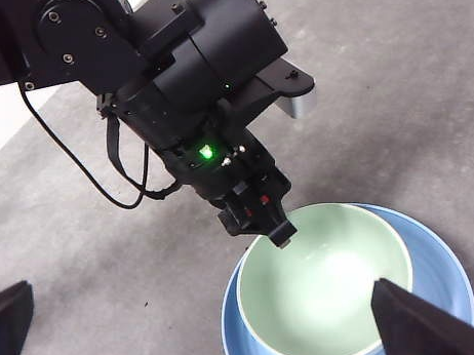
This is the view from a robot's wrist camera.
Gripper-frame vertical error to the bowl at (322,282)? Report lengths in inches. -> Down: 6 in
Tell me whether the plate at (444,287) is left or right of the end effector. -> Right
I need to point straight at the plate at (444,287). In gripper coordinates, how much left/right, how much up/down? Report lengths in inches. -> Right: 7 in / down: 5 in
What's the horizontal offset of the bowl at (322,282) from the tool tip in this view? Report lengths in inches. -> Right: 4 in
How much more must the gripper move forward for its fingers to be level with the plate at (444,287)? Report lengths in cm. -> 20 cm
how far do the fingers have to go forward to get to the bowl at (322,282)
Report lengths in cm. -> 24 cm
